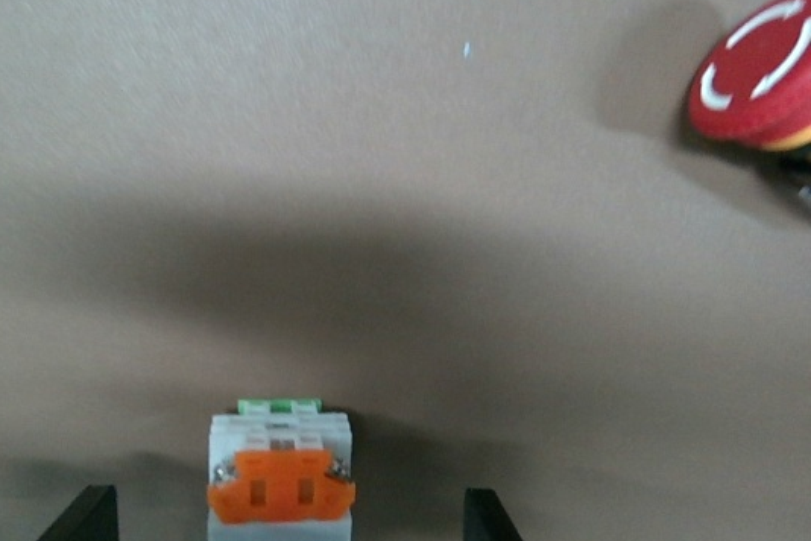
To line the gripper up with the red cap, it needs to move 111 mm right.
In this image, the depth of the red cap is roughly 139 mm.
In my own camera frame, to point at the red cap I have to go up.
